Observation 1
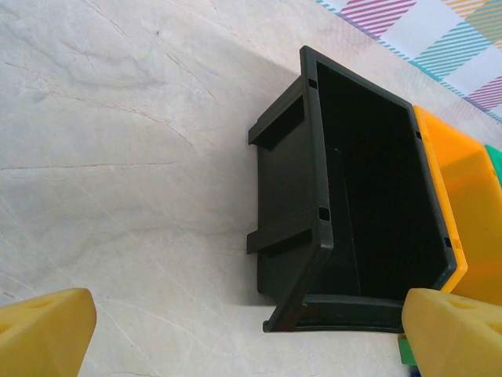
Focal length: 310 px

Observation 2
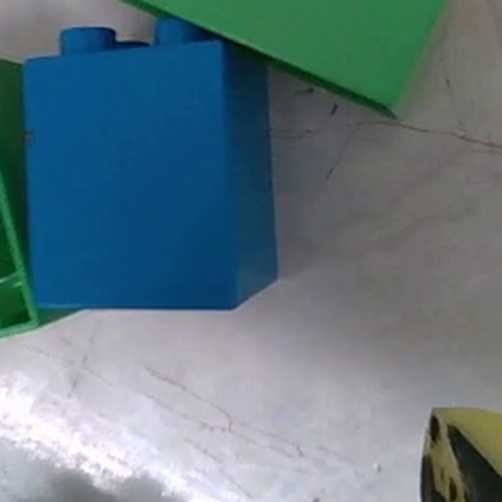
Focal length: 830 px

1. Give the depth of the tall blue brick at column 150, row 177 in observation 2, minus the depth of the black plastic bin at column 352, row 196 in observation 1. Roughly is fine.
-0.16 metres
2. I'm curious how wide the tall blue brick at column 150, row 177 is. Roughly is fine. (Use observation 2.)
about 0.04 metres
